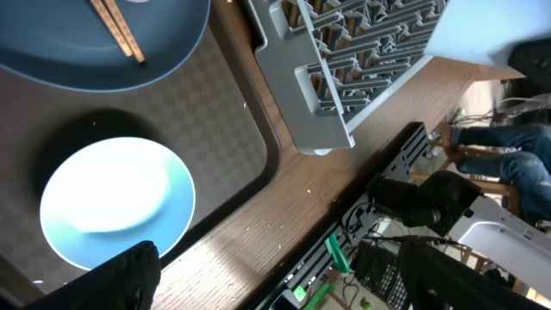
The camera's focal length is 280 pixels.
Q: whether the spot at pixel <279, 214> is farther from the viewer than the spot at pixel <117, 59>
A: yes
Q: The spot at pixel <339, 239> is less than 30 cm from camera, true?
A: no
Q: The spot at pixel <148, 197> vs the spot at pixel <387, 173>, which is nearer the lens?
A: The spot at pixel <148, 197> is the nearer one.
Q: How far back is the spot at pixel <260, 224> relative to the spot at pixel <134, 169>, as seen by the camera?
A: Around 10.8 cm, I think.
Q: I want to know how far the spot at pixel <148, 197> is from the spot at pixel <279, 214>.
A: ~18.4 cm
